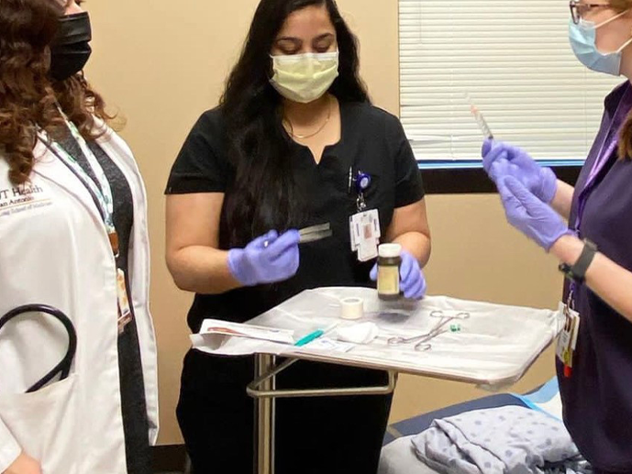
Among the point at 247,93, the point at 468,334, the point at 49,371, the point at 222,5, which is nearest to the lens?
the point at 49,371

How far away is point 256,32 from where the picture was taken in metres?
1.72

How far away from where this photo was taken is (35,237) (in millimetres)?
1141

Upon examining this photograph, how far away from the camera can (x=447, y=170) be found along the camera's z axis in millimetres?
2963

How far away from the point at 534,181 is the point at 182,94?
159 cm

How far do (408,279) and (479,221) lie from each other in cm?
144

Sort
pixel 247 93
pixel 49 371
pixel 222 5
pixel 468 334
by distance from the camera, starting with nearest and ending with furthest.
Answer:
pixel 49 371, pixel 468 334, pixel 247 93, pixel 222 5

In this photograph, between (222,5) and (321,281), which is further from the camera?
(222,5)

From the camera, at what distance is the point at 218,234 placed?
5.58 feet

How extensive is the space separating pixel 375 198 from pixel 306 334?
0.44 metres

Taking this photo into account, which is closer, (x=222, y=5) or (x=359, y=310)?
(x=359, y=310)

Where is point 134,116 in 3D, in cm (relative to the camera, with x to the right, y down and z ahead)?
(-63, -42, 287)

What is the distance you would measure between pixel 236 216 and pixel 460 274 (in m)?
1.51

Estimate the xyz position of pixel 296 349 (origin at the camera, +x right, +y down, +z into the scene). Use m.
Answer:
(-0.03, 0.18, 1.29)

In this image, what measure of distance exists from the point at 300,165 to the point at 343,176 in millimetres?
92

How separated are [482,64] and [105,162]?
6.28ft

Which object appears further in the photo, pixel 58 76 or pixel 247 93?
pixel 247 93

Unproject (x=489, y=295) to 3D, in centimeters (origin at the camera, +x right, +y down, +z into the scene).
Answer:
(64, 22, 303)

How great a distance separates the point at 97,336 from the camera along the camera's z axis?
1198 mm

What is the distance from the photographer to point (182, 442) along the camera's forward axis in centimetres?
296

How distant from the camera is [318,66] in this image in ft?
5.56

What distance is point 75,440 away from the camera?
3.82ft

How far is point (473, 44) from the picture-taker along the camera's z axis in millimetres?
2968
